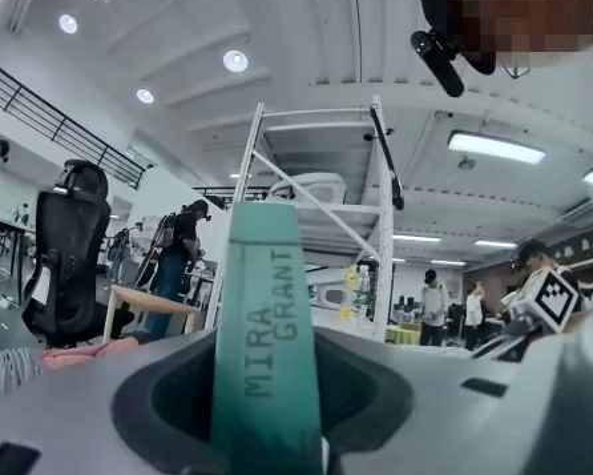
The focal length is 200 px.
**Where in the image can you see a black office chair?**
(76, 245)

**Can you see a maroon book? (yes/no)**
No

